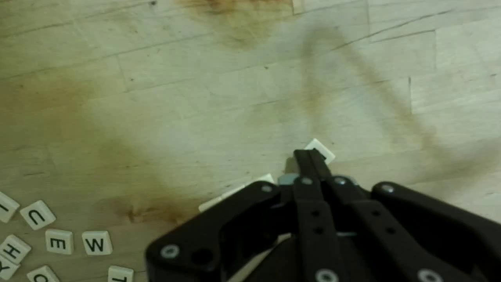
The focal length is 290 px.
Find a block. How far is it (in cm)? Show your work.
Pixel: (39, 216)
Opposite edges: (27, 223), (48, 207)
Size in the image = sqrt((48 - 27)**2 + (223 - 207)**2) = 26 px
True size ~ 2.0 cm
Distance = focal length * true size / size in the image = 290 * 2.0 / 26 = 22.3 cm
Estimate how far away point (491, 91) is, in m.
0.168
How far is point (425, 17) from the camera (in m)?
0.159
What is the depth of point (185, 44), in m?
0.171
